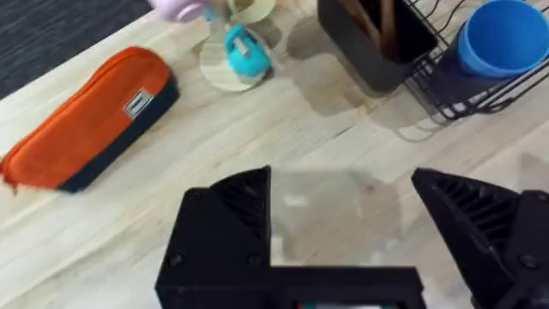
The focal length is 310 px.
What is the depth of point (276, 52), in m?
0.458
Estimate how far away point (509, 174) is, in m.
0.407
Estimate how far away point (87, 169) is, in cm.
41.0
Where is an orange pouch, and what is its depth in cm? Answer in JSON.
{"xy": [87, 120], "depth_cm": 36.7}
